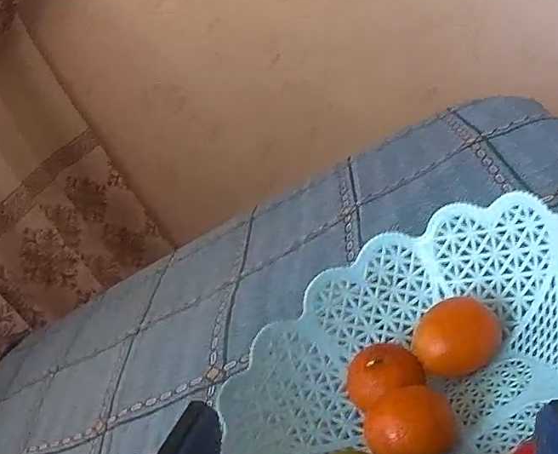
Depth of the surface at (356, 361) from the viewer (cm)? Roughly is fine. Around 24 cm
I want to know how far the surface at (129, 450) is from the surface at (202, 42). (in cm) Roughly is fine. Around 98 cm
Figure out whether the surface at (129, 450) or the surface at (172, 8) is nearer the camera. The surface at (129, 450)
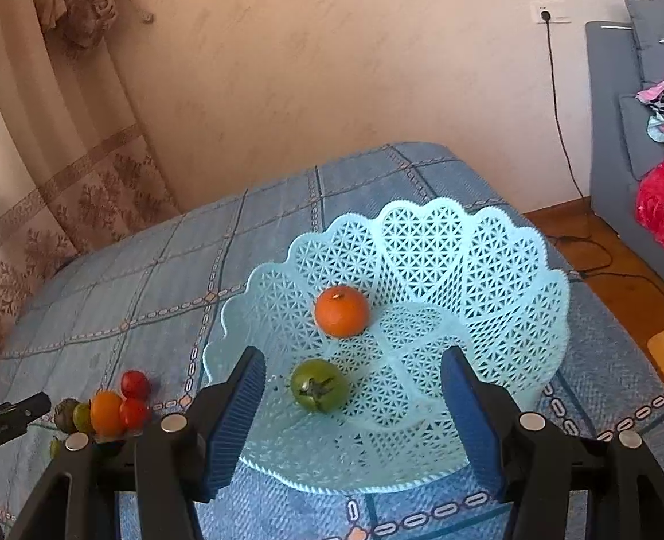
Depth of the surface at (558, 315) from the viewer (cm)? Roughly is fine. Around 14 cm
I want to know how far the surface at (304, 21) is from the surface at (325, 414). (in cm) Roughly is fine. Around 112 cm
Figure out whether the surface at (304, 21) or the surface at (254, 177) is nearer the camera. The surface at (304, 21)
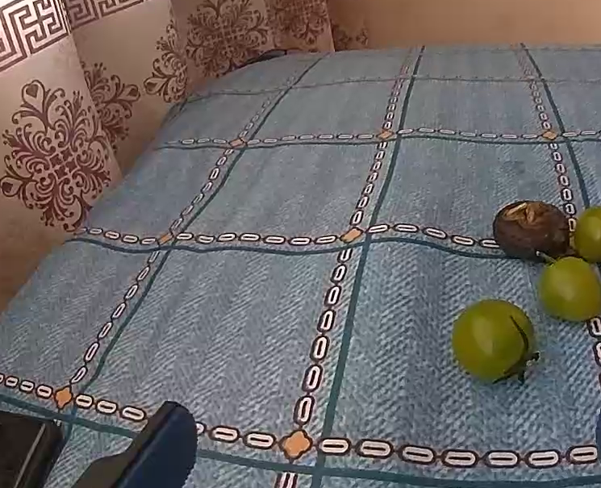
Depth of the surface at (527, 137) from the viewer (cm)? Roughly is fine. Around 34 cm
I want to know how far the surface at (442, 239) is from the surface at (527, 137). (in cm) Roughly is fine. Around 15 cm
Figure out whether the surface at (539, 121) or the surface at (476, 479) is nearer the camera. The surface at (476, 479)
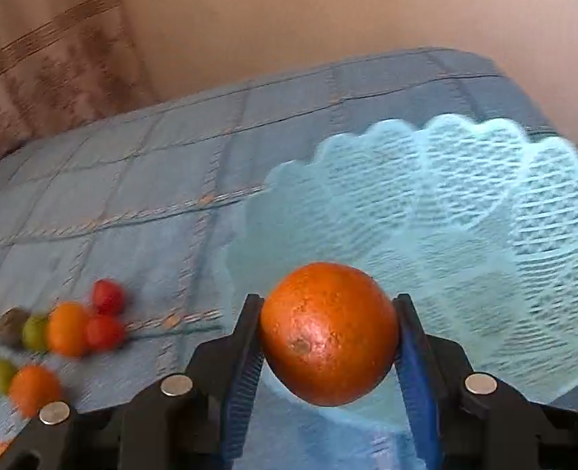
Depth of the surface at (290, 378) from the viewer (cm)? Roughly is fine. Around 10 cm
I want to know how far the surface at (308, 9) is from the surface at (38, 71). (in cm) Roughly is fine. Around 73 cm
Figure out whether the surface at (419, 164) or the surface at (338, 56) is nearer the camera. The surface at (419, 164)
